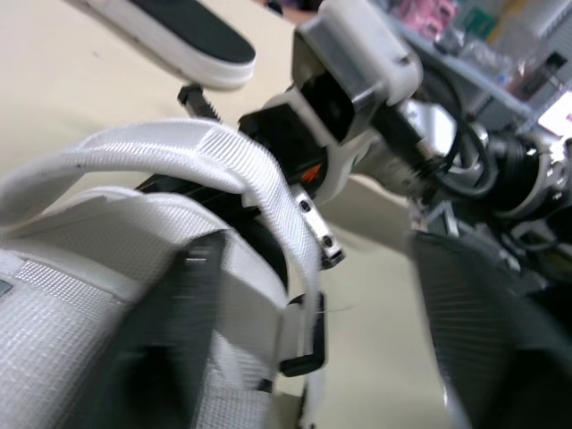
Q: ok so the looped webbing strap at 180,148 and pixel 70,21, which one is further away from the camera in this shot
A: pixel 70,21
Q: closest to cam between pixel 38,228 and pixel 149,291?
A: pixel 149,291
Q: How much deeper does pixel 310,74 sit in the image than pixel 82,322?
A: 6.3 centimetres
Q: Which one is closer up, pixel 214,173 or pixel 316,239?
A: pixel 214,173
